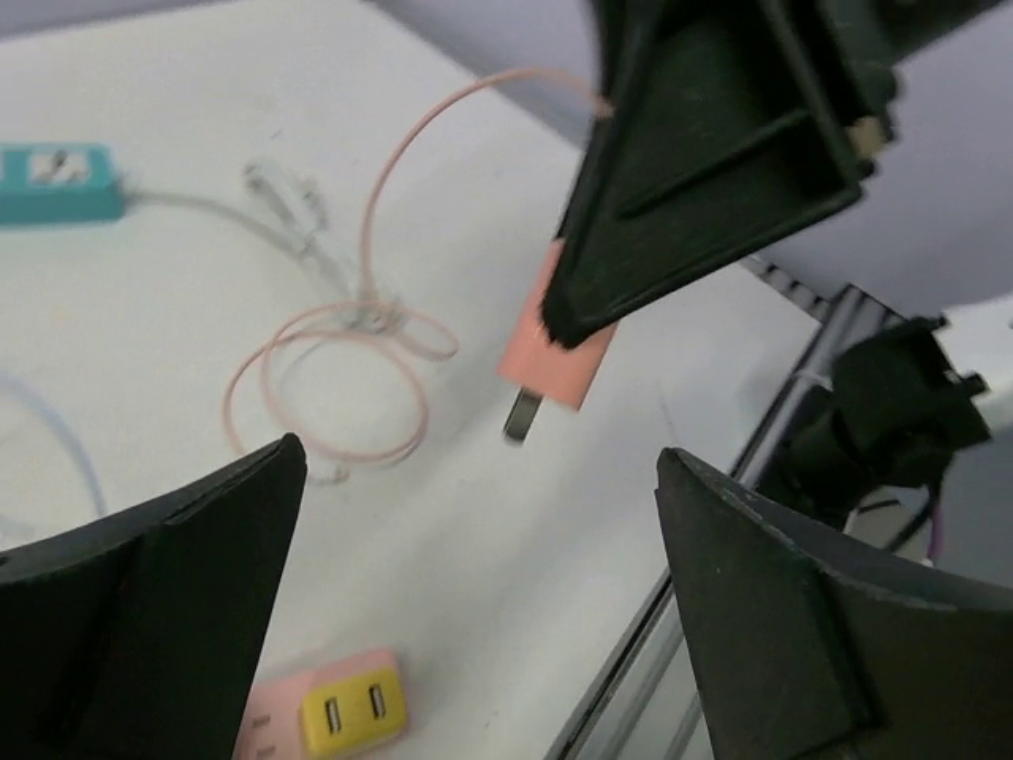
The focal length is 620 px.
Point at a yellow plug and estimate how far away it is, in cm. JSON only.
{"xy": [356, 713], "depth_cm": 25.0}
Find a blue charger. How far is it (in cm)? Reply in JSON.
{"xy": [54, 182], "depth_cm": 41.8}
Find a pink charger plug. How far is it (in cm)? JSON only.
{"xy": [554, 372], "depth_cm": 17.2}
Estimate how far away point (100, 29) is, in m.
0.57
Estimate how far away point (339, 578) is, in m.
0.35
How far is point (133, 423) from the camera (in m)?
0.37
